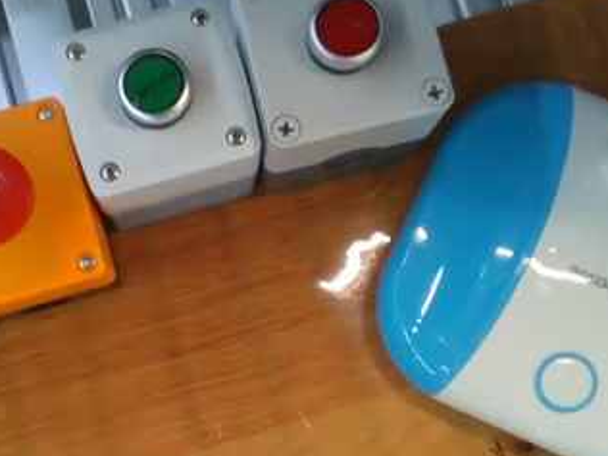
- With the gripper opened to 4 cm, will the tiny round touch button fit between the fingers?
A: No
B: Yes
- B
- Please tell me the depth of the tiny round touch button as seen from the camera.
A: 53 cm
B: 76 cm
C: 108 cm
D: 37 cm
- D
